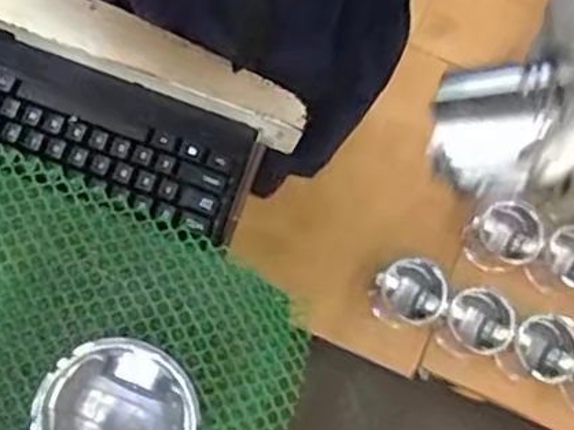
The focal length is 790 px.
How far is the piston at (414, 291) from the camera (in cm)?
114.4
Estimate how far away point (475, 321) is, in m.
1.097
